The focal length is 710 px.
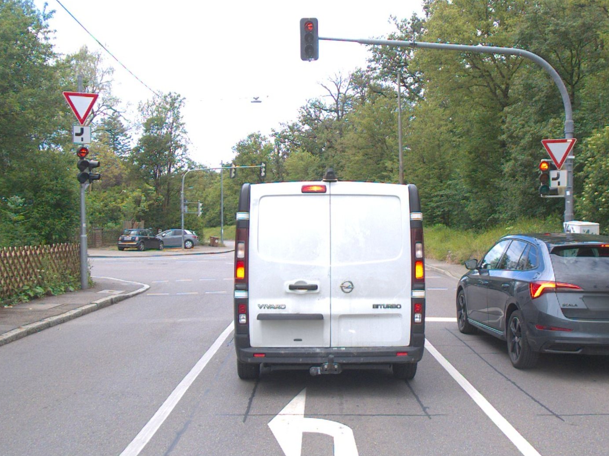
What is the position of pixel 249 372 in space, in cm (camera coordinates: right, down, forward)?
(-54, 136, 703)

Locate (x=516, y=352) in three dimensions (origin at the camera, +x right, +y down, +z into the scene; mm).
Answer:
(2436, 1366, 8086)

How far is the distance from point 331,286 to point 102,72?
65366 millimetres

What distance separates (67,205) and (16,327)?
7544mm

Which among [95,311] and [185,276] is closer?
[95,311]

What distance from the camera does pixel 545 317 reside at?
728 cm

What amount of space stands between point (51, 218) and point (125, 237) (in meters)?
30.5

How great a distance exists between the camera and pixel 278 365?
647 centimetres

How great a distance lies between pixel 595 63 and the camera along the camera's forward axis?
2538cm

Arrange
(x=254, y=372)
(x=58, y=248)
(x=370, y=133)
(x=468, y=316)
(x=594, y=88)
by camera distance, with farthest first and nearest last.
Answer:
(x=370, y=133) → (x=594, y=88) → (x=58, y=248) → (x=468, y=316) → (x=254, y=372)

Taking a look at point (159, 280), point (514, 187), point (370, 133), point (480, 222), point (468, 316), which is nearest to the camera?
point (468, 316)

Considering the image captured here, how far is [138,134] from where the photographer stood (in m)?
72.7

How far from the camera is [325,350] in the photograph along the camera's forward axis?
6.48 metres

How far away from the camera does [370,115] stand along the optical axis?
223 feet

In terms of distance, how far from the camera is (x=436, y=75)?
3410 centimetres

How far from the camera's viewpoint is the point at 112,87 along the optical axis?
66599 mm

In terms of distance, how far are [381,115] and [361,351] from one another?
61939mm

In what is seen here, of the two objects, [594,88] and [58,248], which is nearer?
[58,248]

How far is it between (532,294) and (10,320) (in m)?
8.16

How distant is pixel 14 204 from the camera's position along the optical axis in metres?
17.0

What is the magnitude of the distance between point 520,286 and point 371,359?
2.41 meters

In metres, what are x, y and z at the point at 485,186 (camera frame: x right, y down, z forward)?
(8.92, -1.97, 34.56)

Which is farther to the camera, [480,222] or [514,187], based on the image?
[480,222]
